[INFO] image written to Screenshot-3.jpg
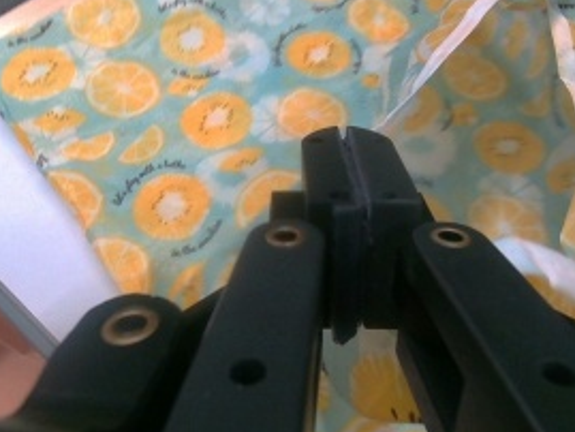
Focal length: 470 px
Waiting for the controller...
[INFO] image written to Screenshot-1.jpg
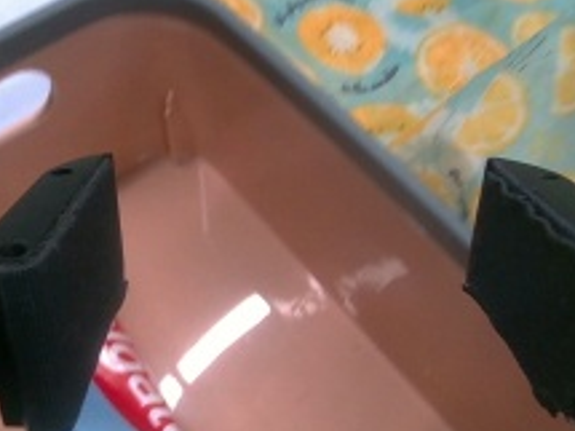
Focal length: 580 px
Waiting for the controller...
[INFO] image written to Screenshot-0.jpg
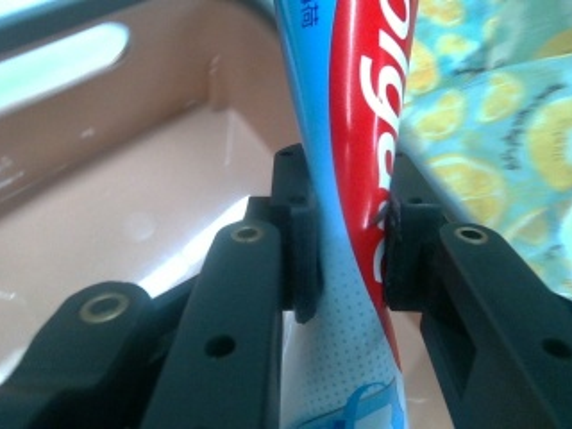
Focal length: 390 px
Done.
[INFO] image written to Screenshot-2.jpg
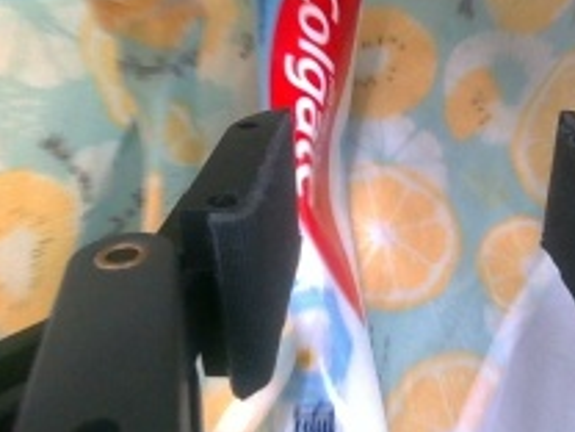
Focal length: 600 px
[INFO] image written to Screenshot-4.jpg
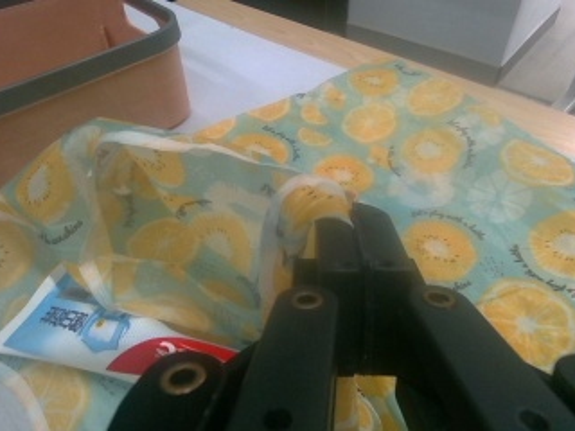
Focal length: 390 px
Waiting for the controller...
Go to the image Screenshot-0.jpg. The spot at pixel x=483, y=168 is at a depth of 24.6 cm.
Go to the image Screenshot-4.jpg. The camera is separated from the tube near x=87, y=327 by 21.4 cm.
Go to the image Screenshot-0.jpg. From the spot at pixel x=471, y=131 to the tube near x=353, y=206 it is 20.7 cm.
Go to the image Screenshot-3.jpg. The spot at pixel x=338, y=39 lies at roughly 34.7 cm from the camera.
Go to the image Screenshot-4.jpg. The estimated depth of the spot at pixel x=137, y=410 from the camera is 5.2 cm.
